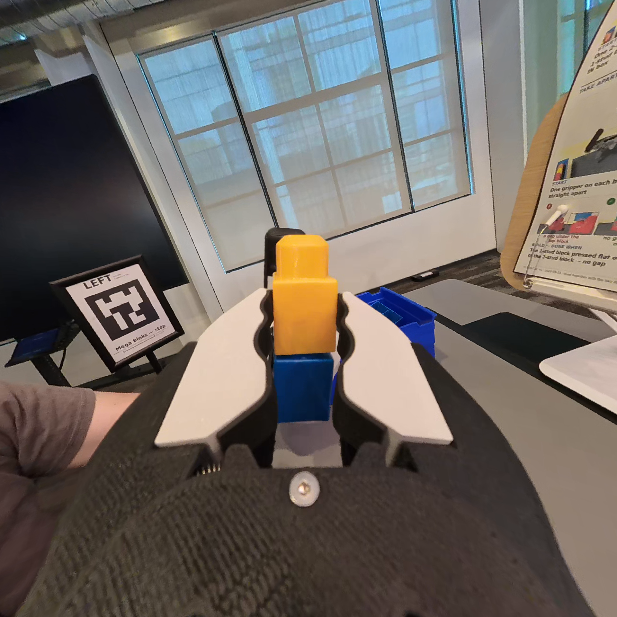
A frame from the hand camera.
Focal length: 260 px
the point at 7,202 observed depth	1.21 metres.
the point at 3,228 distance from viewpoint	1.24 metres.
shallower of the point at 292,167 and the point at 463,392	The point at 463,392.
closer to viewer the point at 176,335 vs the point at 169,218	The point at 176,335.
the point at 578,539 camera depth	0.21 metres.
